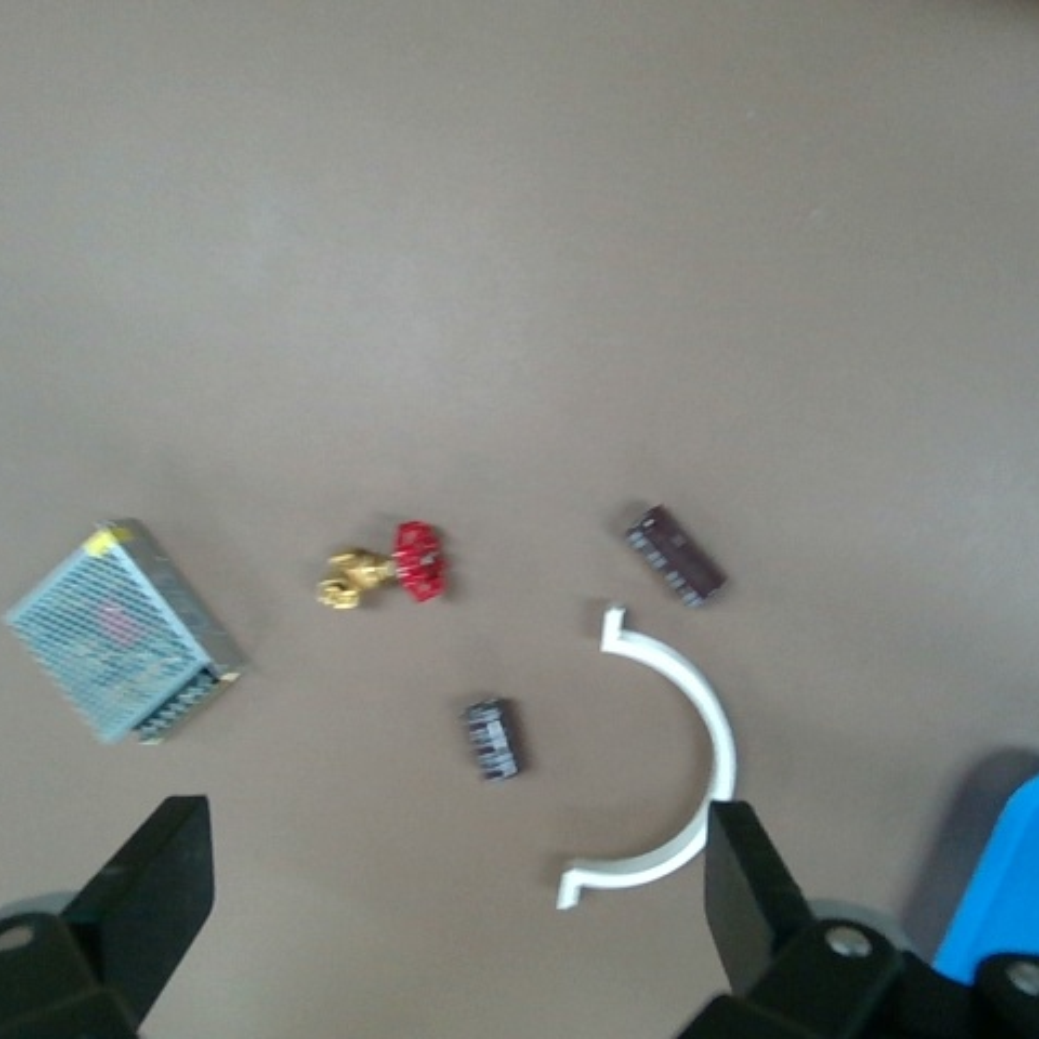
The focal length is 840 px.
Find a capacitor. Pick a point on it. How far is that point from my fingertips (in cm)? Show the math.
Where the fingertips would meet: at (458, 846), depth ≈ 16.4 cm
Capacitor: at (672, 555), depth ≈ 50.0 cm
Forward = object depth − fingertip depth = 50.0 − 16.4 = 33.6 cm
Right of the fingertips ≈ 10.6 cm
Down from the fingertips ≈ -4.7 cm
Distance = √(forward² + right² + down²) = √(33.6² + 10.6² + (-4.7)²) = 35.5 cm
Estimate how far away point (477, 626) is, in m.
0.546
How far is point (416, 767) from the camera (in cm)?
56.2
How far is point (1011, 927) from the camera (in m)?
0.518
